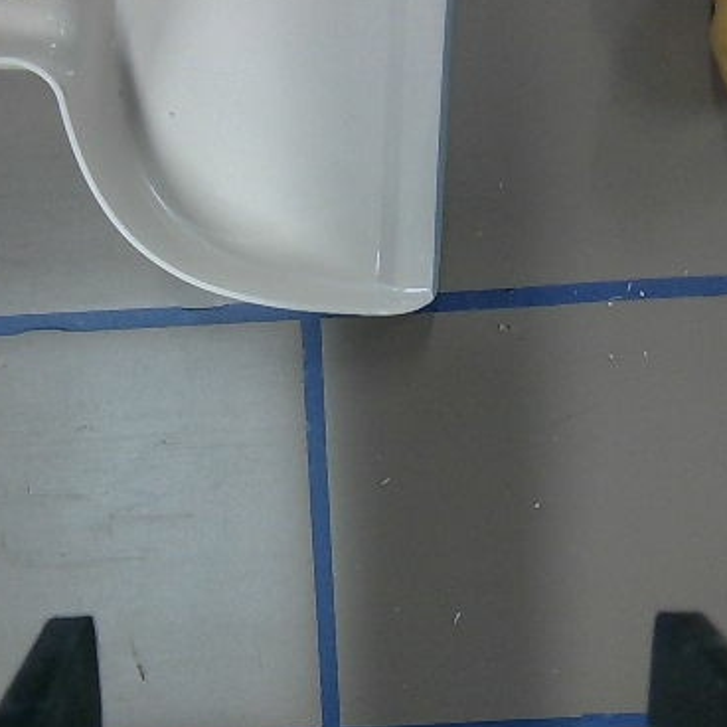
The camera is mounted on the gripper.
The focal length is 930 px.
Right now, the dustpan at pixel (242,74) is 33cm from the gripper tips.
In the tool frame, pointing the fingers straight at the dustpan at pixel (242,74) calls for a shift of 5cm left and 13cm up.
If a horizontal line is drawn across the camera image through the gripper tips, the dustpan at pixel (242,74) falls above it.
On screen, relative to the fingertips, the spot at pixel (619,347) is higher.
